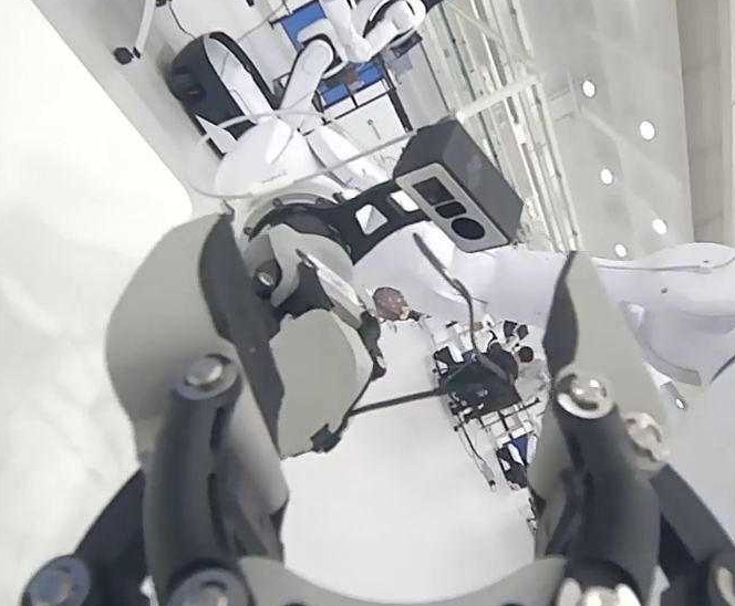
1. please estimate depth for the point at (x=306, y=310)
Roughly 0.23 metres.
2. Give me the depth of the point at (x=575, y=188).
Roughly 6.01 metres.
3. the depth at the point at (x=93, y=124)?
Roughly 0.56 metres.
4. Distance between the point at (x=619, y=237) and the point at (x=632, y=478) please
Roughly 6.86 metres.
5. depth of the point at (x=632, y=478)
Roughly 0.07 metres.
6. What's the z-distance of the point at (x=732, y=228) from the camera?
Roughly 4.69 metres.
